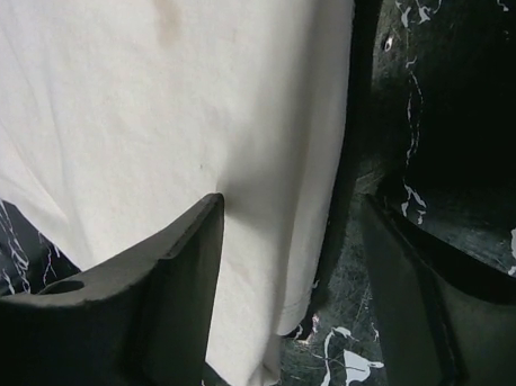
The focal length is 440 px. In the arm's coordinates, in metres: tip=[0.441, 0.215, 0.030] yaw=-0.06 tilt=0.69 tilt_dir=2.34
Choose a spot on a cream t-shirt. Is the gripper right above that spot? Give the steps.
Cream t-shirt: pixel (157, 41)
Where the gripper would land: (291, 203)
Error right in the picture ≈ -0.042 m
Error up in the picture ≈ 0.053 m
Picture right, in the arm's axes = (cos(yaw), sin(yaw)) = (cos(-0.06), sin(-0.06)) = (0.998, -0.060)
Picture up, in the arm's axes = (-sin(yaw), cos(yaw)) = (0.060, 0.998)
Move = error right × picture right + error up × picture up = -0.042 × (0.998, -0.060) + 0.053 × (0.060, 0.998) = (-0.039, 0.055) m
Goal = tip + move = (0.441, 0.215) + (-0.039, 0.055) = (0.402, 0.270) m
Distance to move = √((-0.039)² + 0.055²) = 0.067 m
Lined up (within 0.02 m)? 0.067 ≥ 0.02, so no
